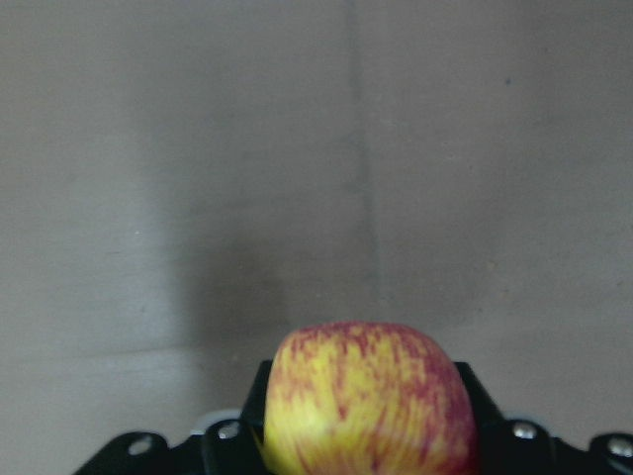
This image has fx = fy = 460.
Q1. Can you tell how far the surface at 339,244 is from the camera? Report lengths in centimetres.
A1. 22.8 centimetres.

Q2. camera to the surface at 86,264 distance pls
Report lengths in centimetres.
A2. 23.7 centimetres.

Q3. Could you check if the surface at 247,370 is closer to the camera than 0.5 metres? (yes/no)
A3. Yes.

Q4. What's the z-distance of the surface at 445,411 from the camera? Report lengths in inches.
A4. 4.3 inches.

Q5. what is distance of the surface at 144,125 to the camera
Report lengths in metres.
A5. 0.222 metres.

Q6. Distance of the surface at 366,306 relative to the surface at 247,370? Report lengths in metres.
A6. 0.071 metres.

